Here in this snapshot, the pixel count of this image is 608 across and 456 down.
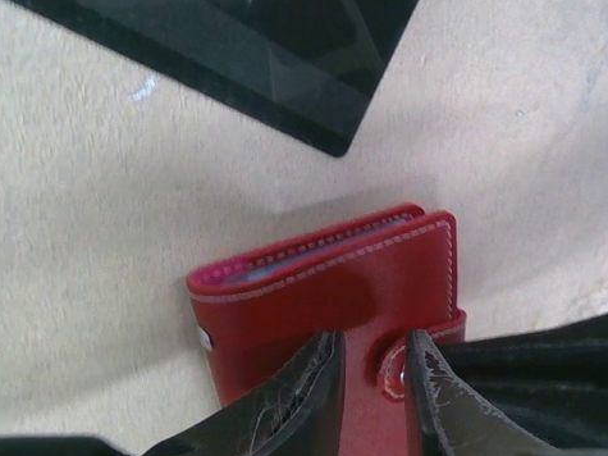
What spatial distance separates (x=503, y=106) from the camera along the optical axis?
0.569 ft

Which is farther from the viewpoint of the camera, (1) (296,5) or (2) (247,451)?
(1) (296,5)

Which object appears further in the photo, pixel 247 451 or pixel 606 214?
pixel 606 214

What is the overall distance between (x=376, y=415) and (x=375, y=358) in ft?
0.066

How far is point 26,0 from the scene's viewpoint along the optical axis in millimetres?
117

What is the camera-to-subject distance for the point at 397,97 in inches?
6.17

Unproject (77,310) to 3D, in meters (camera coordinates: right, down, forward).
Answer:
(-0.053, 0.020, 0.141)

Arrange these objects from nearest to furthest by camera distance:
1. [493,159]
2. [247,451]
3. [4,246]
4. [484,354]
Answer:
[247,451] < [4,246] < [484,354] < [493,159]

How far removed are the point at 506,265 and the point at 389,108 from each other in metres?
0.083

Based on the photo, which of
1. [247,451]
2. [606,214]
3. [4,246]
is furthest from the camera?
[606,214]

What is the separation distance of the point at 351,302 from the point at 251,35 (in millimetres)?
73

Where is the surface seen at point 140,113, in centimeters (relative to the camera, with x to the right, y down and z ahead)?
(-3.5, -2.5, 13.1)

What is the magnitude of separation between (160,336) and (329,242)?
51mm

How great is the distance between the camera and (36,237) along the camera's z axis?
0.432 feet

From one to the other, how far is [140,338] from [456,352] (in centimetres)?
8.8

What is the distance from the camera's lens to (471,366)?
15.8cm

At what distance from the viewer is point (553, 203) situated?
0.655 feet

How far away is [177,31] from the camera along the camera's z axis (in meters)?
0.129

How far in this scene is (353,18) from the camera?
0.144m

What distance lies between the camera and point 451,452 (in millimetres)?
66

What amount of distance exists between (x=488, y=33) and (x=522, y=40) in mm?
15

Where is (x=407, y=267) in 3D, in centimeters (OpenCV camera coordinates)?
(3.0, 1.1, 15.7)
